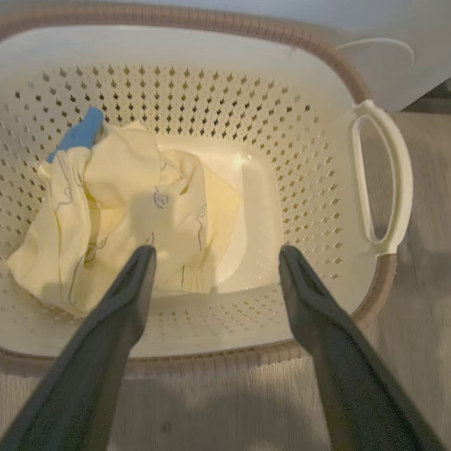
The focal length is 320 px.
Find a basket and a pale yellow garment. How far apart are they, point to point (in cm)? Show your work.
Basket: pixel (228, 78), depth: about 27.7 cm
Pale yellow garment: pixel (161, 202), depth: about 27.1 cm
Gap across the image: about 12.3 cm
Depth gap = 27.7 - 27.1 = 0.6 cm
Straight-line distance = sqrt(gap across the image^2 + depth gap^2) = sqrt(12.3^2 + 0.6^2) = 12.3 cm
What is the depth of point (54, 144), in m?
0.29
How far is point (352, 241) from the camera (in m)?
0.24
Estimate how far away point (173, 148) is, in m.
0.35
